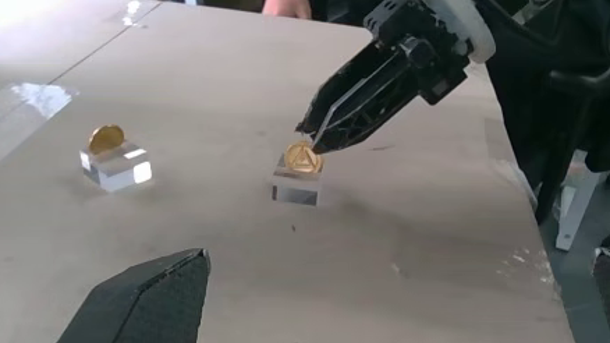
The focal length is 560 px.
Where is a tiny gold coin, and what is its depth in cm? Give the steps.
Location: (300, 156)
Opposite edges: (284, 156), (321, 156)
Size in pixels = 321 − 284 = 37 px
Physical size ≈ 2.2 cm
Depth = focal length × physical size / size in pixels = 560 × 2.2 / 37 = 33.3 cm
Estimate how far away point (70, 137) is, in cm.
38.3
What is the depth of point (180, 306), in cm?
8.7
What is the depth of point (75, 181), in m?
0.338
